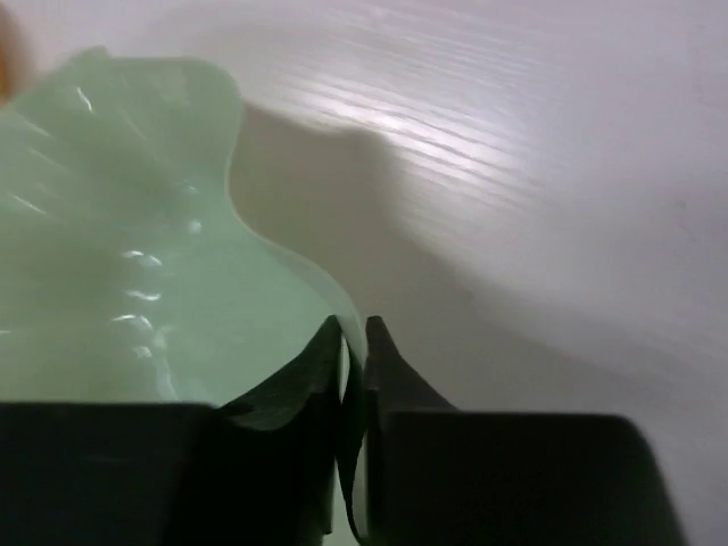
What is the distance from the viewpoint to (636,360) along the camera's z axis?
14.8 cm

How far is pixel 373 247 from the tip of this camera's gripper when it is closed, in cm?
3.9

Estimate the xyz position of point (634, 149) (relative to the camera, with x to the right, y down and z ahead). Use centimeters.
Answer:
(8.2, -3.8, 14.0)

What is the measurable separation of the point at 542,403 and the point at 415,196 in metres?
0.089

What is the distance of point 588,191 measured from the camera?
14.6cm

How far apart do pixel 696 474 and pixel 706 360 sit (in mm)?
39

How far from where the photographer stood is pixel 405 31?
0.526 ft

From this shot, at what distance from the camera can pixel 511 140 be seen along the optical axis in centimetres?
15.3

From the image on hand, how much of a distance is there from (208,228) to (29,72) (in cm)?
14.2

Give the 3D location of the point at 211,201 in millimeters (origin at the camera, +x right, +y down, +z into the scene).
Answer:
(-72, -30, 195)

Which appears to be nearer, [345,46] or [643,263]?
[643,263]

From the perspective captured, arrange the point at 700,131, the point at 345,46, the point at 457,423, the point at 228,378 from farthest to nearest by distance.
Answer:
the point at 228,378 → the point at 345,46 → the point at 700,131 → the point at 457,423

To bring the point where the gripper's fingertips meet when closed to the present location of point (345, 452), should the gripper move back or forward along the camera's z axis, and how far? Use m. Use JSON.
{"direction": "back", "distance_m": 0.037}

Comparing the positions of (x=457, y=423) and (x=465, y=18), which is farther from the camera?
(x=465, y=18)

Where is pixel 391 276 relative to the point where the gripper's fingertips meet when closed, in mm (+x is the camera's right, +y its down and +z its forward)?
(13, -16, 26)

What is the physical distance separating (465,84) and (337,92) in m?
0.050

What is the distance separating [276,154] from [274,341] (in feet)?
0.262

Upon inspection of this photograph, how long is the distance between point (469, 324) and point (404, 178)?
0.197 ft

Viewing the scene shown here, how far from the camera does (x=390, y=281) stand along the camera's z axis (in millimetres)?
176

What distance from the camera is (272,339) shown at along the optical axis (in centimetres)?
19.4

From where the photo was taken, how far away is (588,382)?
0.508ft

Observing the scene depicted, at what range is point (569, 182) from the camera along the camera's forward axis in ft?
0.486

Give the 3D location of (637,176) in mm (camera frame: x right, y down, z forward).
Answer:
(84, -30, 141)

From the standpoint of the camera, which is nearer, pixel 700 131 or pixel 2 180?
pixel 700 131

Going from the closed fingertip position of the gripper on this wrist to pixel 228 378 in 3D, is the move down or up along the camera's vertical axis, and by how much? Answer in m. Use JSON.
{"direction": "down", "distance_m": 0.030}

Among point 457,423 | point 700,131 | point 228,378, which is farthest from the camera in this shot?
point 228,378

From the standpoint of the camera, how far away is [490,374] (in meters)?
0.167
